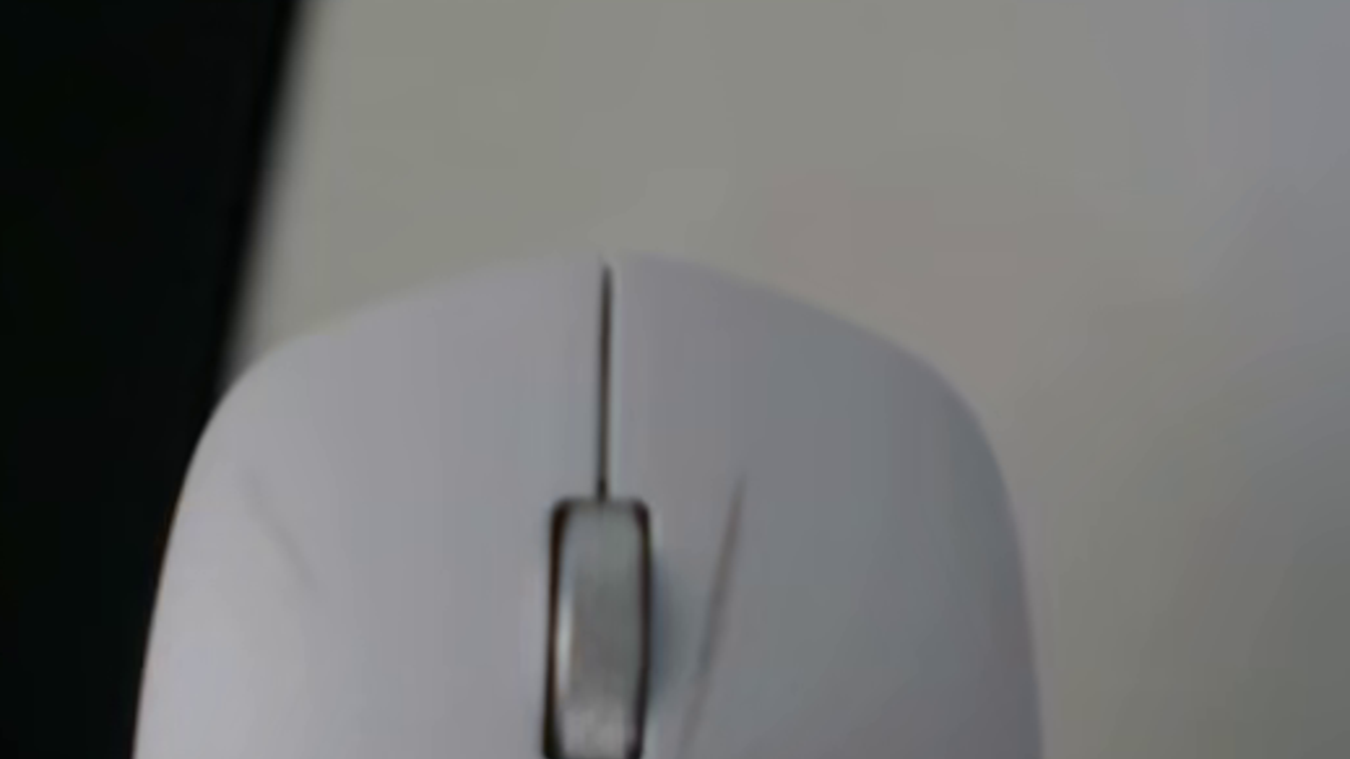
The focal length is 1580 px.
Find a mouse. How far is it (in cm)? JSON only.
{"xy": [589, 713], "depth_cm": 10.6}
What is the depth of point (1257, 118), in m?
0.22
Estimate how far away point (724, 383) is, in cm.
11.1
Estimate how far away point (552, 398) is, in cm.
11.1
